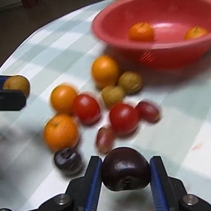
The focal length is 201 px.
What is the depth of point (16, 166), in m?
0.200
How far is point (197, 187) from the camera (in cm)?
15.3
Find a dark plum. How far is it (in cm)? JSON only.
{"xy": [125, 169], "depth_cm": 10.7}
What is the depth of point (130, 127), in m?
0.189
